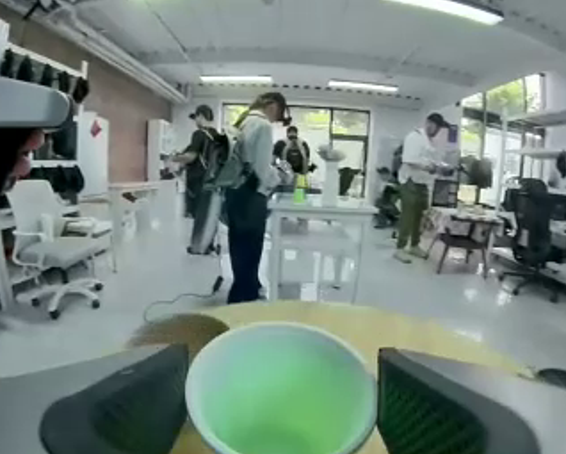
Question: please estimate depth for the spot at pixel [492, 73]
[m] Format: JSON
Answer: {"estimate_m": 3.58}

Question: I'd like the distance from the camera to the spot at pixel [376, 24]. [m] Format: JSON
Answer: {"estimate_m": 2.92}

Question: Estimate the camera's range to the spot at pixel [447, 64]. [m] Format: JSON
Answer: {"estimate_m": 3.79}

Question: I'd like to know the distance between the spot at pixel [253, 70] and the spot at pixel [376, 24]. [m] Format: JSON
Answer: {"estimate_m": 2.36}

